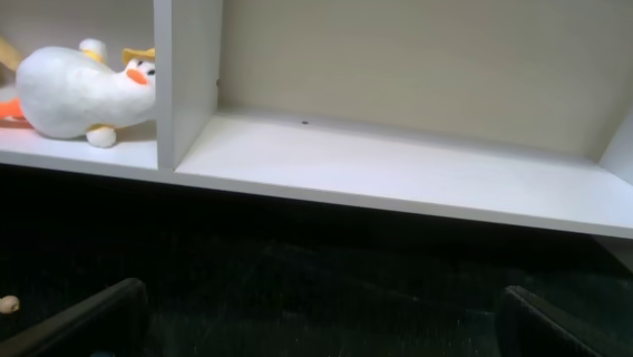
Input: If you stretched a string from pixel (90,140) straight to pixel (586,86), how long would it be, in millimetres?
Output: 601mm.
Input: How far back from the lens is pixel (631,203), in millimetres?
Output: 408mm.
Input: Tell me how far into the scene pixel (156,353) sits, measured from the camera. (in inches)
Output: 10.3in.
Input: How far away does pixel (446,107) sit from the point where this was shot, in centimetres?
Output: 50.2cm.
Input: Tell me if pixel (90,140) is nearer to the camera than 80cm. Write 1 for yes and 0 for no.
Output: 1
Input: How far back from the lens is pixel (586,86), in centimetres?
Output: 48.8cm.
